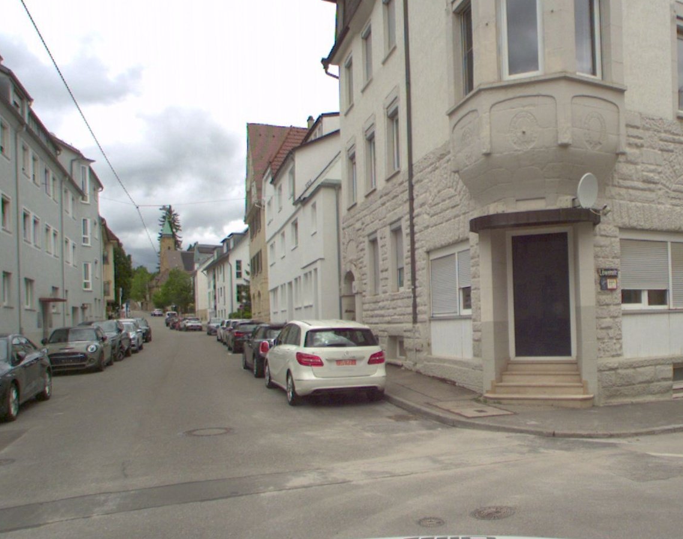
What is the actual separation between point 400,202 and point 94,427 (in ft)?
29.6

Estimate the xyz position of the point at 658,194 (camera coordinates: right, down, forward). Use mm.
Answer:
(6112, -1441, 10447)

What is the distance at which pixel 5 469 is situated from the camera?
700 centimetres

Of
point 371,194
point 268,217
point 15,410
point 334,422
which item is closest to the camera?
point 334,422

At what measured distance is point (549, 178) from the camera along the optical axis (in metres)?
9.60

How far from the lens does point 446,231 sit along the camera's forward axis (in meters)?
12.5

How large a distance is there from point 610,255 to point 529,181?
207 centimetres

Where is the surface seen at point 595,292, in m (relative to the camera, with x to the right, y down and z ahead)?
(4.57, 0.39, 9.80)

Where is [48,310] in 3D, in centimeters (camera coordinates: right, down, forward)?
(-1397, 213, 3155)

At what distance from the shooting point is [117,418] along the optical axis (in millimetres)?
9937

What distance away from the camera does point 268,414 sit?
10016 mm

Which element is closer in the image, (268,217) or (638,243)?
(638,243)

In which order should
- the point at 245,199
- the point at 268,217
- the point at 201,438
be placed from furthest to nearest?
the point at 245,199 > the point at 268,217 > the point at 201,438

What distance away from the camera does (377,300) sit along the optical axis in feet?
57.2

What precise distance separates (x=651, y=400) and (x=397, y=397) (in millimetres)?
4723

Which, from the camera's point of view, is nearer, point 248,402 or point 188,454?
point 188,454

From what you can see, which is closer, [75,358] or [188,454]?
[188,454]

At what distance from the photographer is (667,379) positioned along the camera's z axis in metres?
10.1

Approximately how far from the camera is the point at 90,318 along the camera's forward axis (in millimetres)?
43493

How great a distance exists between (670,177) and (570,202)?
2.79m

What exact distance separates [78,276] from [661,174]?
3696 cm

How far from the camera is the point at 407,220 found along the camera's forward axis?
14.9 metres

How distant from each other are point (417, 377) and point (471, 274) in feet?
10.4
